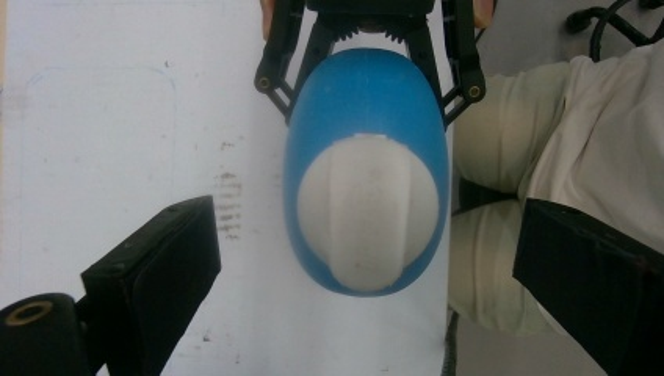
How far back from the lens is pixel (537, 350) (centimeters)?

92.9 cm

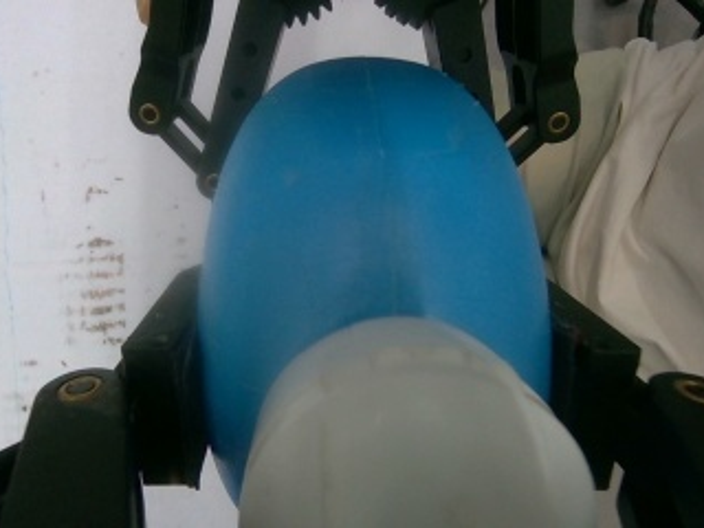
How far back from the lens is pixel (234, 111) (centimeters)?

11.9 cm

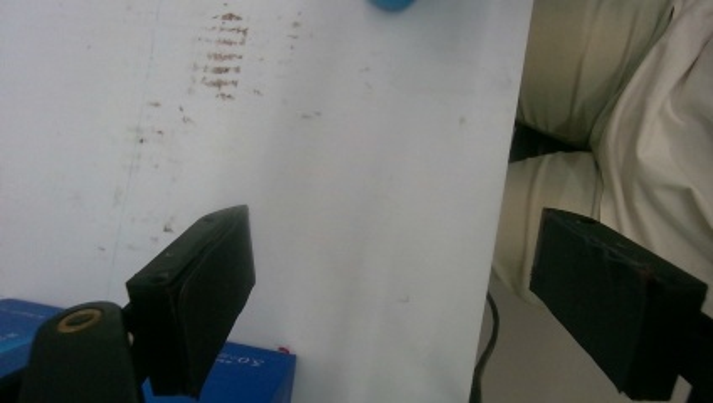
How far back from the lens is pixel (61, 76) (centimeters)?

31.0 cm

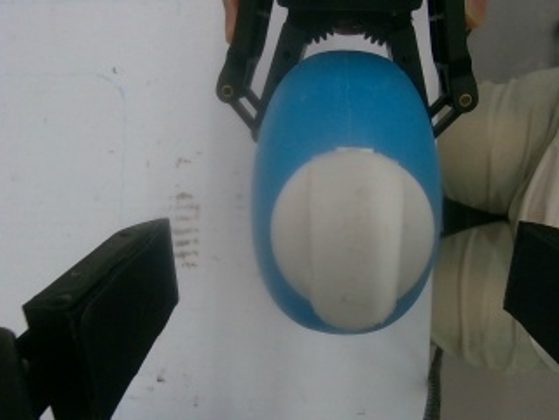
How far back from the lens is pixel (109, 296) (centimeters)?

7.0 cm

